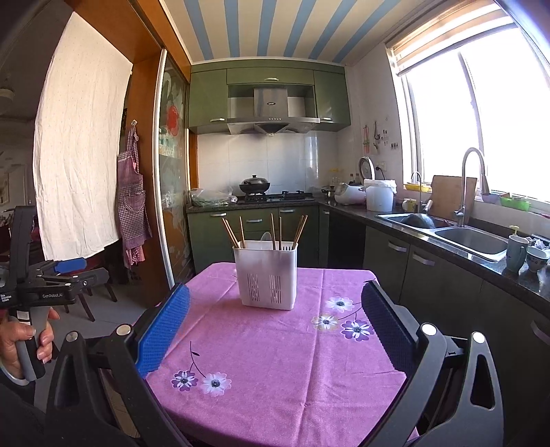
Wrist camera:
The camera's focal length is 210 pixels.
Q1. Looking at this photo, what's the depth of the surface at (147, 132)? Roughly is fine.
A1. 1.2 metres

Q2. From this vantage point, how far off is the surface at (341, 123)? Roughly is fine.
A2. 2.0 metres

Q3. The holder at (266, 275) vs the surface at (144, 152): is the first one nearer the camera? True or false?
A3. true

